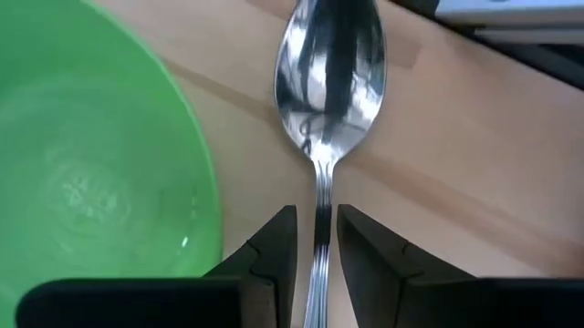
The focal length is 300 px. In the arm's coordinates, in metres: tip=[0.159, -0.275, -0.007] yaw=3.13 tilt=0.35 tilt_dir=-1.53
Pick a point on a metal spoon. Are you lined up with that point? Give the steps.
Metal spoon: pixel (326, 82)
Spot straight below the gripper: (320, 217)
Error right in the picture ≈ 0.001 m
Error up in the picture ≈ 0.049 m
Picture right, in the arm's axes = (cos(yaw), sin(yaw)) = (cos(3.13), sin(3.13)) = (-1.000, 0.012)
Picture up, in the arm's axes = (-sin(yaw), cos(yaw)) = (-0.012, -1.000)
Move = error right × picture right + error up × picture up = 0.001 × (-1.000, 0.012) + 0.049 × (-0.012, -1.000) = (-0.002, -0.049) m
New position = tip + move = (0.159, -0.275) + (-0.002, -0.049) = (0.157, -0.324) m
Distance to move = √((-0.002)² + (-0.049)²) = 0.049 m
Lined up (within 0.02 m)? 0.049 ≥ 0.02, so no
